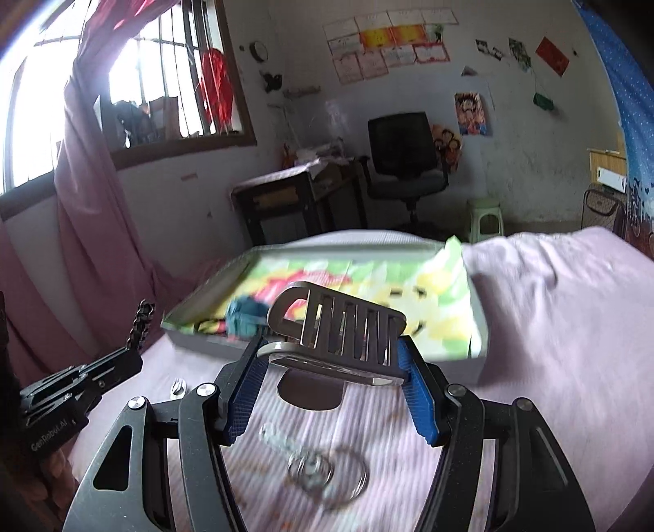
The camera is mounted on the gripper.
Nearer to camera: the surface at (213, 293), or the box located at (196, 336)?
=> the box located at (196, 336)
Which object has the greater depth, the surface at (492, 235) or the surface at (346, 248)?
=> the surface at (492, 235)
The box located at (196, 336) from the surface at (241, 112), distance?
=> about 1390 mm
